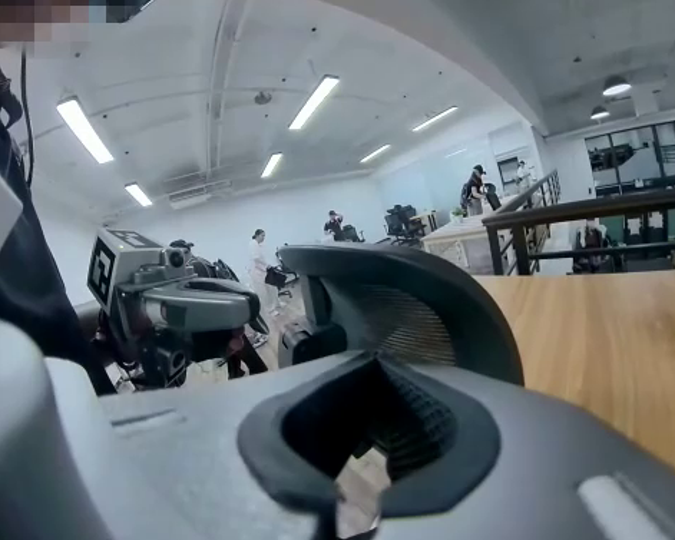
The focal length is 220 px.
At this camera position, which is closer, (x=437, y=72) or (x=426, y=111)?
(x=437, y=72)

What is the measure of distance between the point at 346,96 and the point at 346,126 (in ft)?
4.008

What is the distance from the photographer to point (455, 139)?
428.6 centimetres

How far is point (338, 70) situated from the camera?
2.680 m

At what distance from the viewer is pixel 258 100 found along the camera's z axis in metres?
1.983

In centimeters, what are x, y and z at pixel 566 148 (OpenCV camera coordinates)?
(637.6, -331.2, 340.5)

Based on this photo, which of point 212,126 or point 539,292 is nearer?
point 539,292

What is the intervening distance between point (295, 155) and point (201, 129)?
269.8 centimetres

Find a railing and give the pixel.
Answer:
[635, 218]

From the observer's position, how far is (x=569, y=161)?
11.530 feet

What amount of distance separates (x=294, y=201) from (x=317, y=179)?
2.841 feet

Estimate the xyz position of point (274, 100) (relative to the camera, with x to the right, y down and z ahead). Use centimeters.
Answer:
(-121.7, -289.3, 311.4)

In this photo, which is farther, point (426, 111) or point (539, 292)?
point (426, 111)

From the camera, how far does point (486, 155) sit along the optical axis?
3919 mm

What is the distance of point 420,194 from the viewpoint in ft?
17.190

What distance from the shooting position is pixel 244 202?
5.129 metres

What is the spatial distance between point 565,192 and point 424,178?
4590mm

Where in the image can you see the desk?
(635, 367)

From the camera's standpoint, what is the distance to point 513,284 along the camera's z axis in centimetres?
74.6
